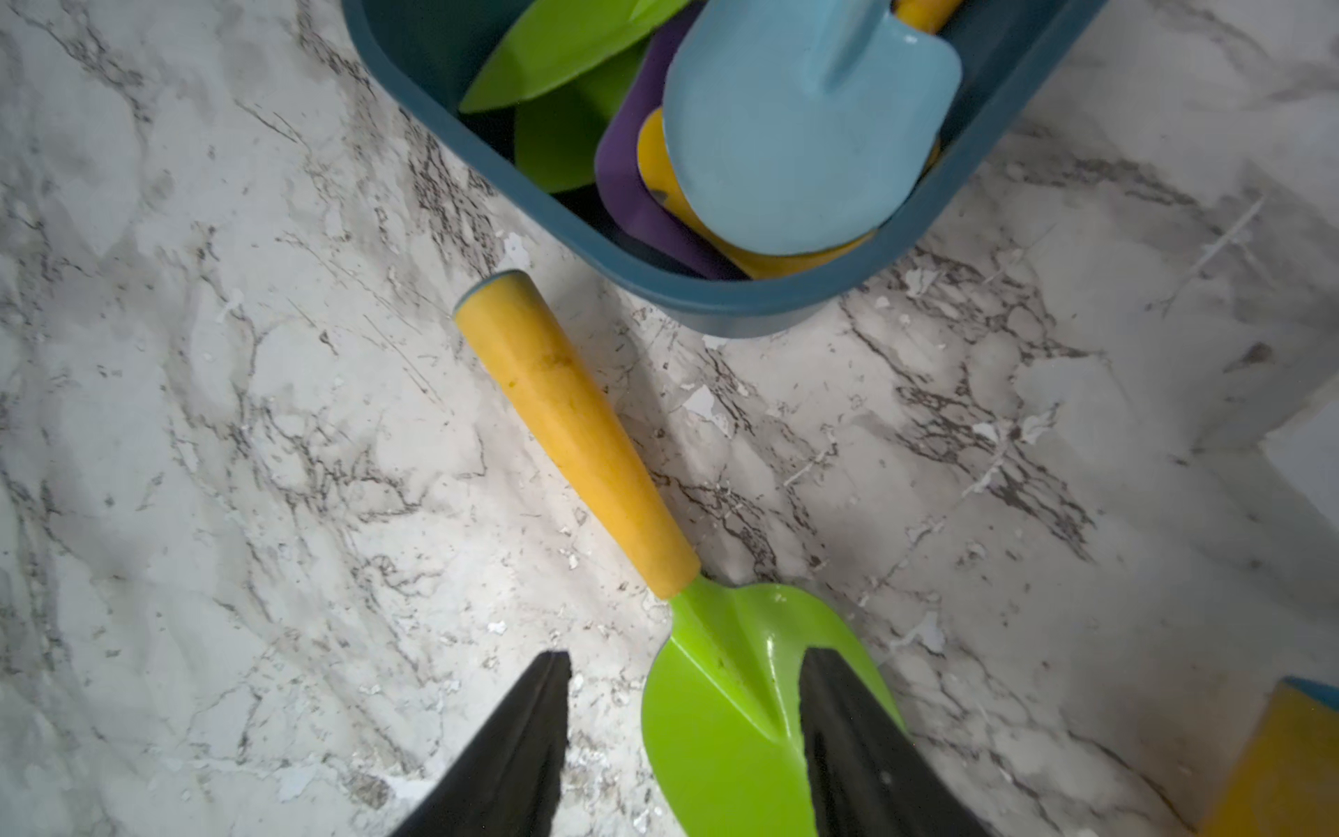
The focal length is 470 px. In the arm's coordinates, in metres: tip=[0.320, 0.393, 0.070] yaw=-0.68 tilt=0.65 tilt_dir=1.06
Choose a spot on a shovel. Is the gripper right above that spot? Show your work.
Shovel: at (581, 436)
Spot straight below the gripper: (694, 625)
Error right in the image ~ -0.031 m
Error up in the image ~ 0.051 m
Image right, in the arm's axes = (cos(yaw), sin(yaw)) = (cos(-0.68), sin(-0.68)) = (0.778, -0.629)
Image up, in the arm's axes = (-sin(yaw), cos(yaw)) = (0.629, 0.778)
Move = error right * image right + error up * image up = -0.031 * (0.778, -0.629) + 0.051 * (0.629, 0.778) = (0.008, 0.059) m
New position = tip + move = (0.320, 0.393) + (0.008, 0.059) = (0.328, 0.452) m
Distance to move = sqrt(0.008**2 + 0.059**2) = 0.060 m
Lined up (within 0.02 m)? 0.060 >= 0.02, so no
